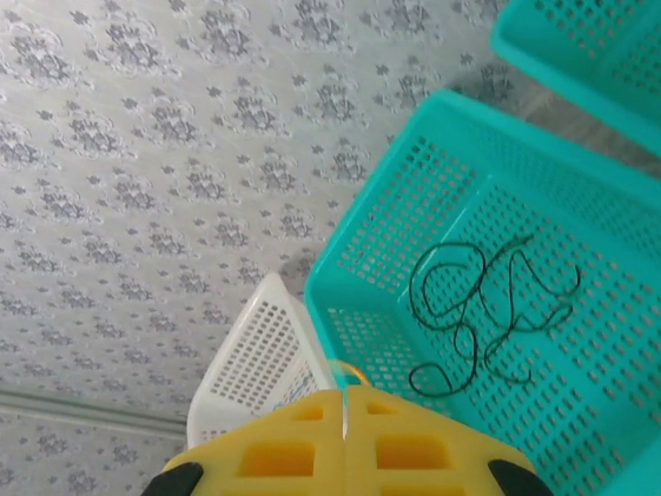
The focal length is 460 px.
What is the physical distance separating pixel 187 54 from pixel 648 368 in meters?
0.458

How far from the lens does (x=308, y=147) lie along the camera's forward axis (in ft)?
1.720

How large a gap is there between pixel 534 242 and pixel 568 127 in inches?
4.54

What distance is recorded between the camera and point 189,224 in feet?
1.943

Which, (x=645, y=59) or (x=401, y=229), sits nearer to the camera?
(x=645, y=59)

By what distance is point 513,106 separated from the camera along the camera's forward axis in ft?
1.648

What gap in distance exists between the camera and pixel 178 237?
606 millimetres

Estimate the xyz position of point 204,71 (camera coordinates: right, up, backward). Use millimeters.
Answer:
(-124, 174, -448)

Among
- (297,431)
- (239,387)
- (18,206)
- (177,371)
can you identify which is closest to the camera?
(297,431)

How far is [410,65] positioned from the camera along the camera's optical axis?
46.3cm

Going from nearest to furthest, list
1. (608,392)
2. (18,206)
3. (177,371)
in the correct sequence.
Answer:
1. (608,392)
2. (18,206)
3. (177,371)

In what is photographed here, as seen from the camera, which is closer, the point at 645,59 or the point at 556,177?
the point at 556,177

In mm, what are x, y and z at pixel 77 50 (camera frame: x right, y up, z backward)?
(-235, 184, -423)

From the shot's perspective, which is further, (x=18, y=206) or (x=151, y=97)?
(x=18, y=206)

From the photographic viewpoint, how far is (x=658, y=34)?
0.376 m

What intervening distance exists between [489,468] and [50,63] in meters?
0.508

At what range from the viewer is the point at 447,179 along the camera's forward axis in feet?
1.581

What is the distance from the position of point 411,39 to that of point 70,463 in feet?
2.947

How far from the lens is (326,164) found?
1.782ft

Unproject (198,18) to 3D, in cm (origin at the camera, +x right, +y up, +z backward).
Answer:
(-12.0, 20.9, -41.3)

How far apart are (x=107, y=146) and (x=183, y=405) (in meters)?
0.627

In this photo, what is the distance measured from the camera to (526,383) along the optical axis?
0.368 meters

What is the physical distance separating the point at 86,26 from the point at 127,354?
0.554m
